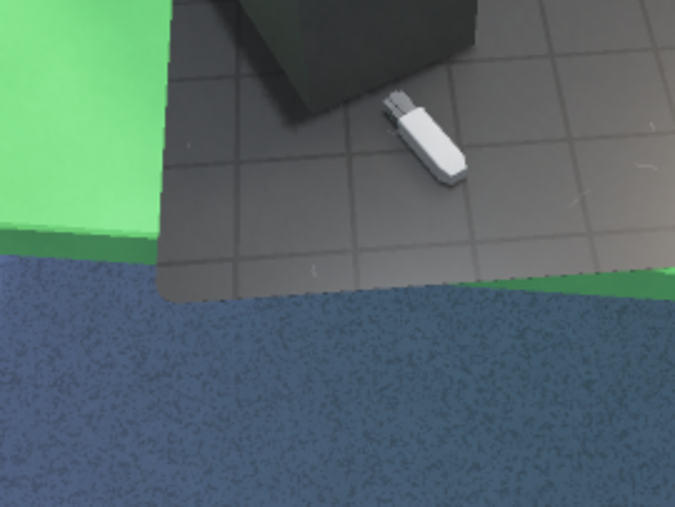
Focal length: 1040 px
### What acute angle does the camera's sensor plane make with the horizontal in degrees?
30 degrees

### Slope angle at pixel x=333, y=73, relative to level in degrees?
90 degrees

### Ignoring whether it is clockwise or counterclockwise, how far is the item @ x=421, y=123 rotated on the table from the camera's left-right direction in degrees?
58 degrees

